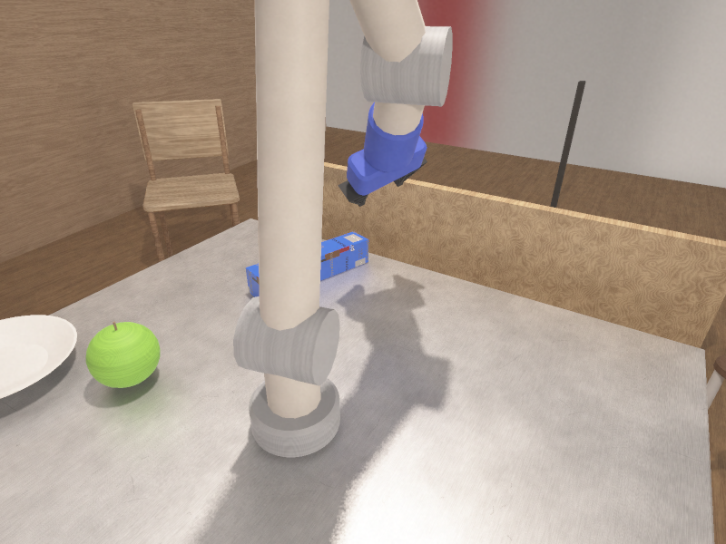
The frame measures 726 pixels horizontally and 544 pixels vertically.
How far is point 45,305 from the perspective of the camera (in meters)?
2.245

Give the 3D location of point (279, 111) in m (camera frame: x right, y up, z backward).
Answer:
(-0.058, 0.112, -0.324)

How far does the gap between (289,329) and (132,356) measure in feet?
0.674

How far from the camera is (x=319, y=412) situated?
0.434 metres

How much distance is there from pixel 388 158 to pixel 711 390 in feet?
4.159

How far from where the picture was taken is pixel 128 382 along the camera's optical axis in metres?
0.485

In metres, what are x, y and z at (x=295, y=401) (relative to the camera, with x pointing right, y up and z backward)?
(-0.061, -0.117, -0.418)

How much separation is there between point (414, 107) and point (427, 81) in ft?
0.160

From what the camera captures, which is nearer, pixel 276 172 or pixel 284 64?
pixel 284 64

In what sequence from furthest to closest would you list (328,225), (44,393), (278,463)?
(328,225), (44,393), (278,463)

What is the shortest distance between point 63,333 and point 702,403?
2.415 ft

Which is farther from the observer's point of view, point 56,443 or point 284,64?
point 56,443

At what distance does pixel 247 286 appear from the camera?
69.4 centimetres

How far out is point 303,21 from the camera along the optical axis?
307mm

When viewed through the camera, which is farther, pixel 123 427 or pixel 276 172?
pixel 123 427

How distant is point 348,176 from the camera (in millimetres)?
575

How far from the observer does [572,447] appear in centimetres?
44.5

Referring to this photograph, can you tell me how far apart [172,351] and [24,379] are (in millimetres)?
153

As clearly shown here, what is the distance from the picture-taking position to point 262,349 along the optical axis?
0.385 m

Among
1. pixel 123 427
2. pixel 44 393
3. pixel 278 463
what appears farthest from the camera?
pixel 44 393

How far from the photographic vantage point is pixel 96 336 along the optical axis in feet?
1.596

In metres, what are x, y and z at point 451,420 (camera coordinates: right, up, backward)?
(0.090, -0.152, -0.473)

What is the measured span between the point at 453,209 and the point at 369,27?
0.410 metres
